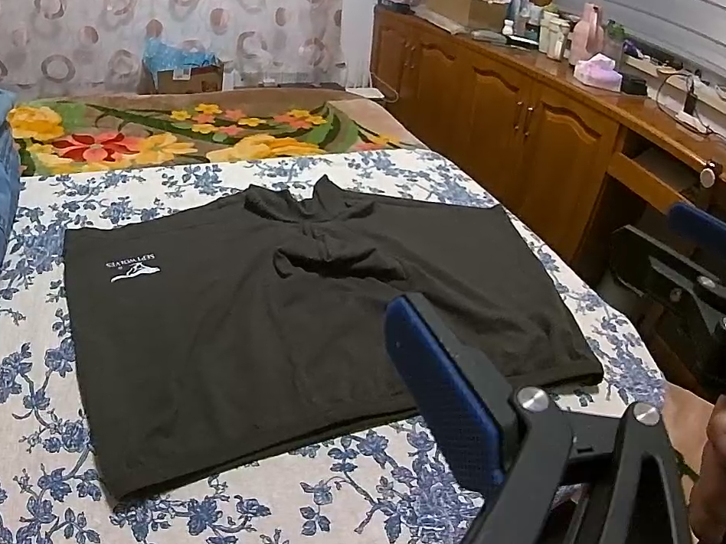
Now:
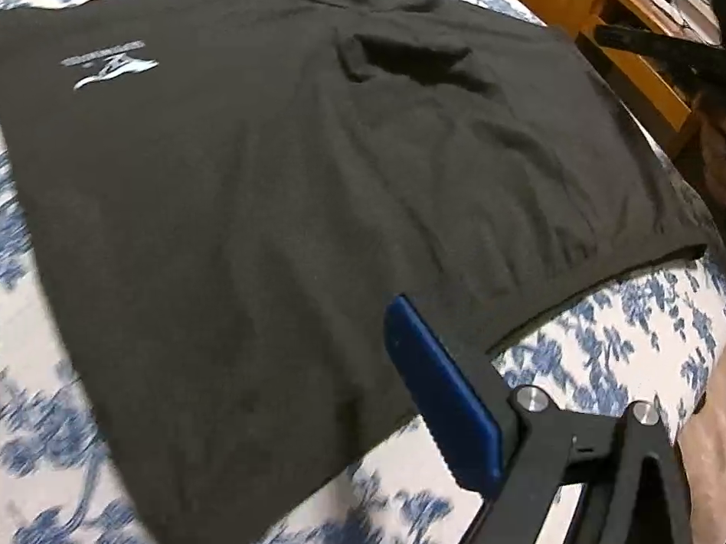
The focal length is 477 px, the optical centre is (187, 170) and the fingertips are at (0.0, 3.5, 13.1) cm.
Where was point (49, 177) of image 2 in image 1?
[89, 327]
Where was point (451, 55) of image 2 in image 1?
[350, 259]
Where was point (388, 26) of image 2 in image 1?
[311, 240]
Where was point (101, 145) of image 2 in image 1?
[119, 314]
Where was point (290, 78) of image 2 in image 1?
[238, 276]
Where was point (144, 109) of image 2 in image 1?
[146, 295]
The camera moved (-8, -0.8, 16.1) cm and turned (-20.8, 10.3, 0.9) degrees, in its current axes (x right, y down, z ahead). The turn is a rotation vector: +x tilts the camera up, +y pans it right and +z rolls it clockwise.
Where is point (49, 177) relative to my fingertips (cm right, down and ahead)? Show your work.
Match in image 1: (89, 327)
Lens distortion: too large to triangulate
Depth ≈ 18.1 cm
Right of the camera ≈ -5.4 cm
Down from the camera ≈ 0.3 cm
Offset = (right, down, depth) - fingertips = (-5.4, 0.3, 18.1) - (0.0, 3.5, 13.1) = (-5.4, -3.2, 5.0) cm
Would the fingertips close on that exact spot? no
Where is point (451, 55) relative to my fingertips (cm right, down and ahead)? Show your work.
Match in image 1: (350, 259)
Lens distortion: too large to triangulate
Depth ≈ 24.4 cm
Right of the camera ≈ 15.6 cm
Down from the camera ≈ -6.8 cm
Offset = (right, down, depth) - fingertips = (15.6, -6.8, 24.4) - (0.0, 3.5, 13.1) = (15.6, -10.3, 11.3) cm
Would the fingertips close on that exact spot? no
